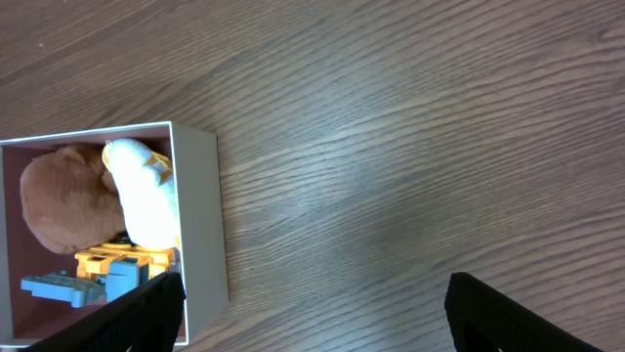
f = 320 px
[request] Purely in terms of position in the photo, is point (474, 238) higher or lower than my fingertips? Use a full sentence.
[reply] In the photo, point (474, 238) appears higher than the fingertips.
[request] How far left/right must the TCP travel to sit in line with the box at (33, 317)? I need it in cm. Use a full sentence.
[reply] I need to move sideways to line up with the box at (33, 317), and the move is 27.9 centimeters left.
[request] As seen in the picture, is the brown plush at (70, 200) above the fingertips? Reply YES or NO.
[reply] YES.
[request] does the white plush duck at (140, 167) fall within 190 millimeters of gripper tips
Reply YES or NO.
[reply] NO
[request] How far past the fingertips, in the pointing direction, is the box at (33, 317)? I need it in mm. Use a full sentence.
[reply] Looking down the gripper's axis, the fingertips are behind the box at (33, 317) by 155 millimeters.
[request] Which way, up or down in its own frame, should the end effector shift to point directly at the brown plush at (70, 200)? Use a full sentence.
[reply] In the gripper's own frame, pointing straight at the brown plush at (70, 200) requires the gripper to move down.
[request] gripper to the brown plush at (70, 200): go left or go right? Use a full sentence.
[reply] Aligning the TCP with the brown plush at (70, 200) requires a shift to the left.
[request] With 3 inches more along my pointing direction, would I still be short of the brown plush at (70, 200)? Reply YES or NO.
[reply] YES
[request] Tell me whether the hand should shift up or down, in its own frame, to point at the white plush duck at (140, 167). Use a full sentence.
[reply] In the gripper frame, the vertical direction toward the white plush duck at (140, 167) is down.
